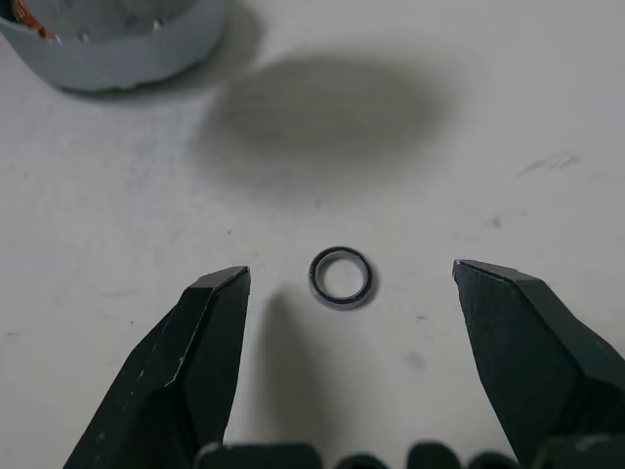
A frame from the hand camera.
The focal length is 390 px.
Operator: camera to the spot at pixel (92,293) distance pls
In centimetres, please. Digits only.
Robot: 12.2
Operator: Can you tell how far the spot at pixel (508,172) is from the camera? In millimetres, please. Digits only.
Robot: 149
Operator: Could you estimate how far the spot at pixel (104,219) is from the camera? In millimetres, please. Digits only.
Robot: 135
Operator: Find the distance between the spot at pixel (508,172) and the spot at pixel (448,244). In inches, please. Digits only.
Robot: 1.7
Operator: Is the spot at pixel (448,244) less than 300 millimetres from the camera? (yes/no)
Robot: Yes
